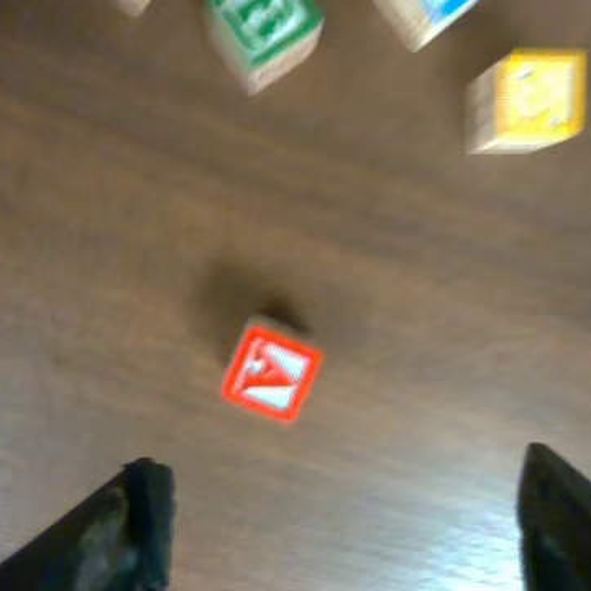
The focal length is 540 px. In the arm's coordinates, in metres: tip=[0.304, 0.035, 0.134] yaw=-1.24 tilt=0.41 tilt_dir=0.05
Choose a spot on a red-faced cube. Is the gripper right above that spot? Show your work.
Red-faced cube: at (273, 368)
Going straight down, the gripper lands at: (291, 368)
Error right in the picture ~ -0.007 m
Error up in the picture ~ 0.000 m
Picture right, in the arm's axes = (cos(yaw), sin(yaw)) = (cos(-1.24), sin(-1.24)) = (0.325, -0.946)
Picture up, in the arm's axes = (-sin(yaw), cos(yaw)) = (0.946, 0.325)
Move = error right * picture right + error up * picture up = -0.007 * (0.325, -0.946) + 0.000 * (0.946, 0.325) = (-0.002, 0.007) m
New position = tip + move = (0.304, 0.035) + (-0.002, 0.007) = (0.302, 0.042) m
Distance to move = sqrt((-0.002)**2 + 0.007**2) = 0.007 m
Lined up (within 0.02 m)? 0.007 < 0.02, so yes
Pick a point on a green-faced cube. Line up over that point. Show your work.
Green-faced cube: at (263, 30)
Going straight down, the gripper lands at: (291, 368)
Error right in the picture ~ -0.012 m
Error up in the picture ~ 0.122 m
Picture right, in the arm's axes = (cos(yaw), sin(yaw)) = (cos(-1.24), sin(-1.24)) = (0.325, -0.946)
Picture up, in the arm's axes = (-sin(yaw), cos(yaw)) = (0.946, 0.325)
Move = error right * picture right + error up * picture up = -0.012 * (0.325, -0.946) + 0.122 * (0.946, 0.325) = (0.112, 0.051) m
New position = tip + move = (0.304, 0.035) + (0.112, 0.051) = (0.416, 0.086) m
Distance to move = sqrt(0.112**2 + 0.051**2) = 0.123 m
Lined up to begin with (within 0.02 m)? 0.123 >= 0.02, so no
